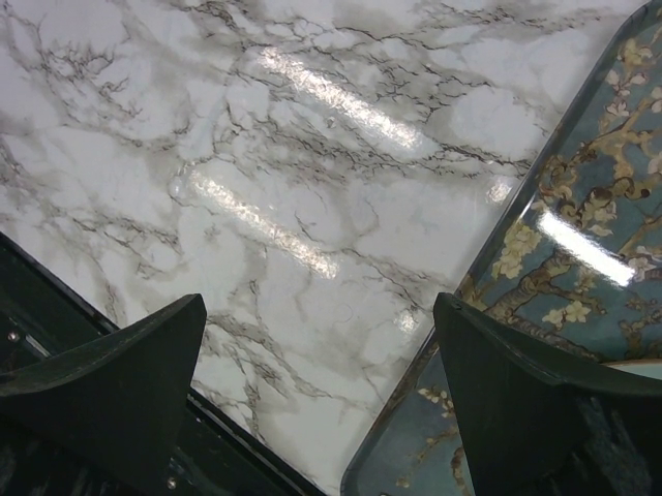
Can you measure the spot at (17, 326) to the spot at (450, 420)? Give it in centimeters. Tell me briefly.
The spot at (450, 420) lies at a distance from the spot at (17, 326) of about 46.0 centimeters.
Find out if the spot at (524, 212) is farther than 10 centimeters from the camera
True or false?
True.
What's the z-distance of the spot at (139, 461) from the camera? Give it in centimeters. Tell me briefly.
Seen from the camera, the spot at (139, 461) lies at a depth of 9.9 centimeters.
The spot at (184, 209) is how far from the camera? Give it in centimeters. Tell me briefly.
Relative to the camera, the spot at (184, 209) sits at a depth of 36.6 centimeters.
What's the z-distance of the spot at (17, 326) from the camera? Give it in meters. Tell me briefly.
The spot at (17, 326) has a depth from the camera of 0.441 meters.
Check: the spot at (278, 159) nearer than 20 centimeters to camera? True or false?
False.
